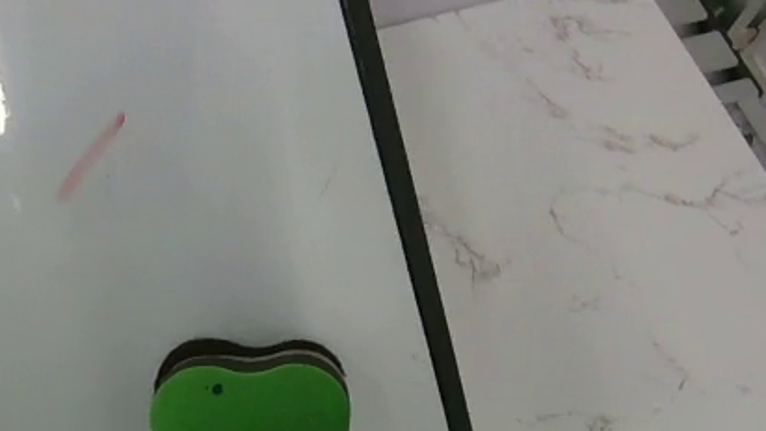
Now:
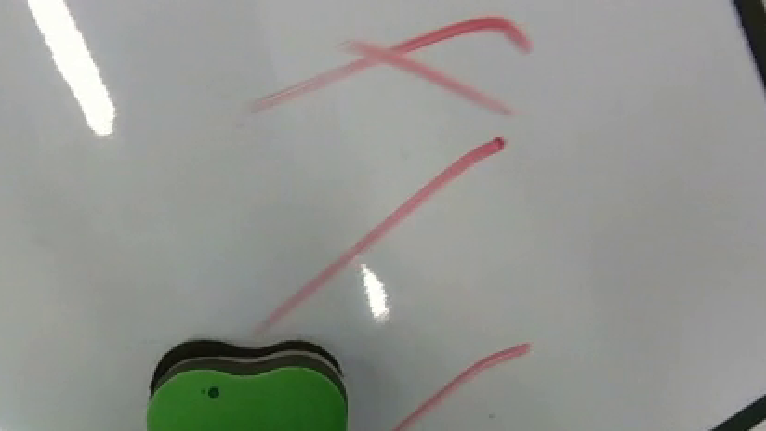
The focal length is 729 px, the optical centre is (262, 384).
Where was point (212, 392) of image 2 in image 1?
moved
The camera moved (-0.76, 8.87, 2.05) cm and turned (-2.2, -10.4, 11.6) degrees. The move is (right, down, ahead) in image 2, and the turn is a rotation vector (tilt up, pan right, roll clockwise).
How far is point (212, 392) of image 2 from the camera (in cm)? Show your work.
In image 1: it moved, so can't triangulate
Depth ≈ 13.1 cm
